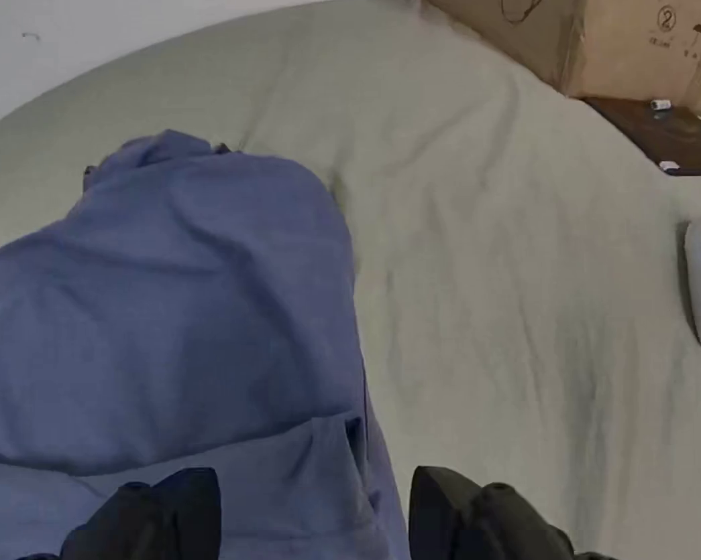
Camera-to-point at (504,428) range in millimeters? Number only.
Answer: 185
500 millimetres: is the point at (139,287) farther than that from the camera?
Answer: no
Give the depth of the point at (500,392) relative to the camera. In millimeters, please. Number only.
Answer: 198
How far from the camera would you say the point at (39,482) is in millimeters? Number only.
Answer: 160
The point at (165,206) nearer to the lens than the point at (163,92)?
Answer: yes
How much distance lies between the point at (504,428) and the point at (235,147), point to point in millimeters? Number only.
Answer: 336
please estimate depth for the point at (235,147)
In millimeters, please. Number only.
Answer: 356
